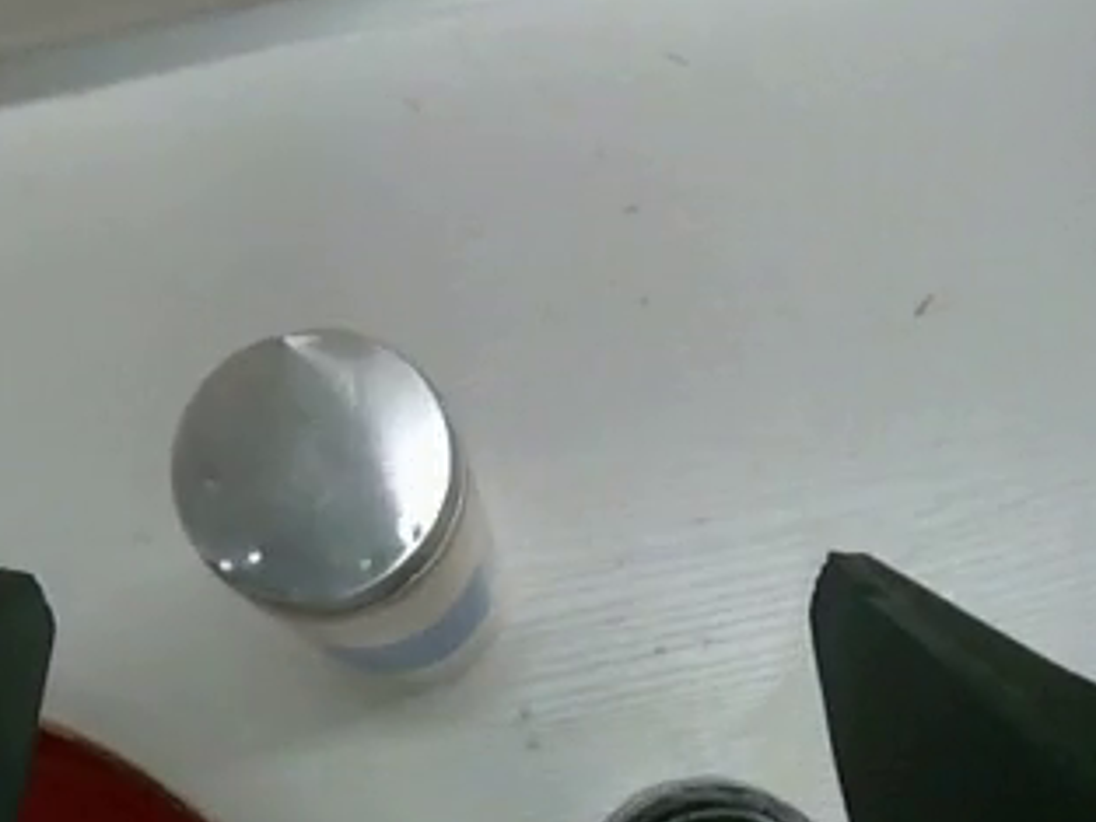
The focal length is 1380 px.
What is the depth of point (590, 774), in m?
0.396
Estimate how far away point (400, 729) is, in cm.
40.4
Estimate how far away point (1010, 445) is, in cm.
41.3
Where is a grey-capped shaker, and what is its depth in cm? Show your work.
Pixel: (320, 484)
Opposite edges: (206, 561), (467, 469)
Span in the image = √((467 - 206)² + (561 - 469)²) = 277 px
True span ≈ 5.4 cm
Distance = focal length · true span / span in the image = 1380 · 5.4 / 277 = 26.9 cm
